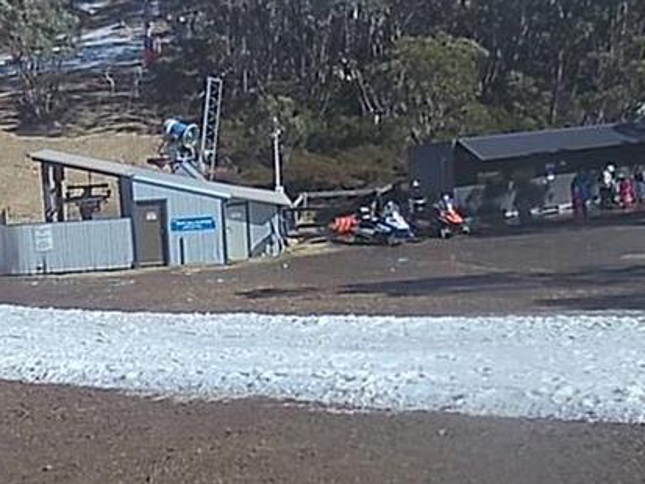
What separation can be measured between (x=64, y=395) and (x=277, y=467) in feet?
18.5

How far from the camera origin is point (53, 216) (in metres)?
41.3

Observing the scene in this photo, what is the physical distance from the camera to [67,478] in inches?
457

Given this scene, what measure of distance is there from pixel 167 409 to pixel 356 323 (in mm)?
7106

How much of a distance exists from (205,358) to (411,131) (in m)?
45.9

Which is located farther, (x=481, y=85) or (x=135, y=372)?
(x=481, y=85)

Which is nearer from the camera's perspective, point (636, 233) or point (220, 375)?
point (220, 375)

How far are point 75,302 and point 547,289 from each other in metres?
9.89

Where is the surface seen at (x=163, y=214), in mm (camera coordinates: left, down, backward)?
(4452, -767, -39730)

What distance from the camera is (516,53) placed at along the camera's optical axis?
77.1 m

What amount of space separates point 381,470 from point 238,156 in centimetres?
6036

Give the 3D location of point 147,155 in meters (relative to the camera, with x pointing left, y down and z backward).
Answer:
(9.68, -4.81, -78.62)

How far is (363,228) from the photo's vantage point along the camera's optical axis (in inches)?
1719

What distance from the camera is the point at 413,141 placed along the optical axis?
2492 inches

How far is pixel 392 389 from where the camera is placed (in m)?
15.1

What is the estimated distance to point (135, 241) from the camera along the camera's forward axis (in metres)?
39.6

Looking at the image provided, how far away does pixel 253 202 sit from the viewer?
41409 millimetres

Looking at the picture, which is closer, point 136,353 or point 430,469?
point 430,469

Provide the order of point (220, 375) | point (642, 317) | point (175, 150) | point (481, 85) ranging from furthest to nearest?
point (481, 85) → point (175, 150) → point (642, 317) → point (220, 375)

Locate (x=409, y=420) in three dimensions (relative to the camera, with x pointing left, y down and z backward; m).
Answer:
(-0.79, 1.66, -13.41)

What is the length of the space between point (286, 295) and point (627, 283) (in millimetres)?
6408

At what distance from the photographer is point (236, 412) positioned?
14486 millimetres

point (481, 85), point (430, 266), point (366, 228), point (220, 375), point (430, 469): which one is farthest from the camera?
point (481, 85)
